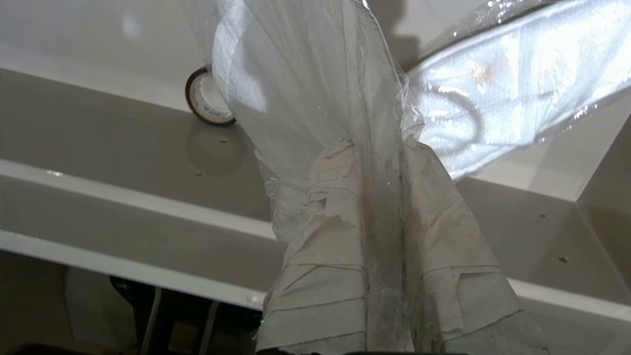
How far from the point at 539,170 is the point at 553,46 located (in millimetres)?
132

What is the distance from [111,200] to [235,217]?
9.8cm

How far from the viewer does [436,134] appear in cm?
36.9

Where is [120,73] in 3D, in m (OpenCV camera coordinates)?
(-0.197, -0.106, 0.437)

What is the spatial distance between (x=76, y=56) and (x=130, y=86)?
0.058 meters

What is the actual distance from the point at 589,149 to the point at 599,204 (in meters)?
0.054

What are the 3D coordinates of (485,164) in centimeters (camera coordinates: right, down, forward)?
(16.4, -1.2, 39.2)

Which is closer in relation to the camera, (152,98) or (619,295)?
(619,295)

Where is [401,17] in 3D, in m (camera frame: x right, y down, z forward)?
(0.072, -0.133, 0.342)

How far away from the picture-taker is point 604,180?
0.376 meters

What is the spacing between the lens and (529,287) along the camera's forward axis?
32.2 cm

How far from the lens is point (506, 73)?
33.9 centimetres

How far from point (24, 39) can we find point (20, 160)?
16.6 centimetres

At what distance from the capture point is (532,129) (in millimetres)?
349

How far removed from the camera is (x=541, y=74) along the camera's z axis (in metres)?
0.330

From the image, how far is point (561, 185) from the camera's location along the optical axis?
0.407 m

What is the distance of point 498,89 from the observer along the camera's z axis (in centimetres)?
34.5

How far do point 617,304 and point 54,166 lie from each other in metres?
0.466

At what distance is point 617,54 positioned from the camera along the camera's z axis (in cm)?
30.3

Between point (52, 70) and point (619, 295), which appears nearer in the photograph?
point (619, 295)
